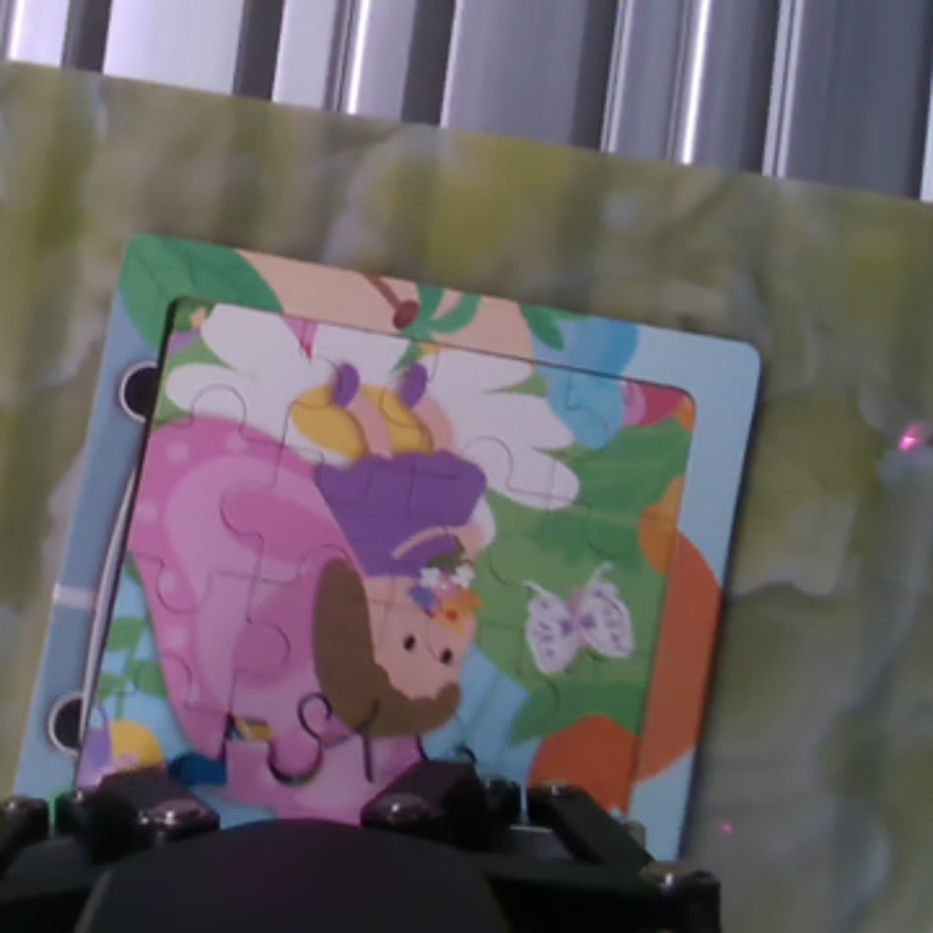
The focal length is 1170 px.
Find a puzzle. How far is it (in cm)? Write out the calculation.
Location: (403, 584)
Endpoints: (80, 508), (715, 624)
Size in pixels = √((715 − 80)² + (624 − 508)²) = 646 px
Real size ≈ 14.7 cm
Depth = focal length × real size ÷ size in pixels = 1170 × 14.7 ÷ 646 = 26.6 cm
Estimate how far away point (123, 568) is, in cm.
26.4
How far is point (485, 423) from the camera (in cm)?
26.8
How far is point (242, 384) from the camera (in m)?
0.267
